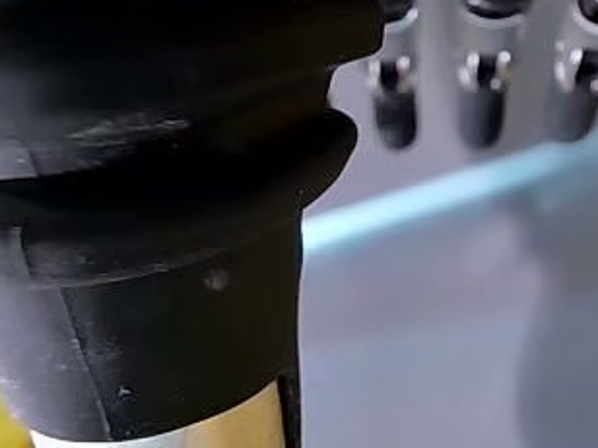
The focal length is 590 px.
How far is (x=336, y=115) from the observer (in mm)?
74

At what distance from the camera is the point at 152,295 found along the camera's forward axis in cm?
6.5

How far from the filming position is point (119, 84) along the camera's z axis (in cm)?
5.0

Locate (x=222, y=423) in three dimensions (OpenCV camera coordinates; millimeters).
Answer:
(-9, 25, 78)

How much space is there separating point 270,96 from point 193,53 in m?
0.011

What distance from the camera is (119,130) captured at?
54mm

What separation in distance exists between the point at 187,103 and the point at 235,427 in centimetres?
4.5

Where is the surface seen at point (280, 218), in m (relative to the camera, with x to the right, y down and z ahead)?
(-0.002, -0.001, 0.065)

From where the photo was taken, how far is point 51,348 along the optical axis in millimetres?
69

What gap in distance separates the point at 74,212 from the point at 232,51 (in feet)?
0.067

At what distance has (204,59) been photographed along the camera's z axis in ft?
0.168

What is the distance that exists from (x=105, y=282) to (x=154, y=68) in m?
0.023

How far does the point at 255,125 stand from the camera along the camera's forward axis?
0.062m

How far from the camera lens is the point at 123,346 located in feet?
0.225

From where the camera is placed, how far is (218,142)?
0.198 ft

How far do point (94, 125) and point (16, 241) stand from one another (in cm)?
1.4

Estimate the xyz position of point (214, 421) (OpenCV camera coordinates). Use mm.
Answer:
(-10, 25, 77)
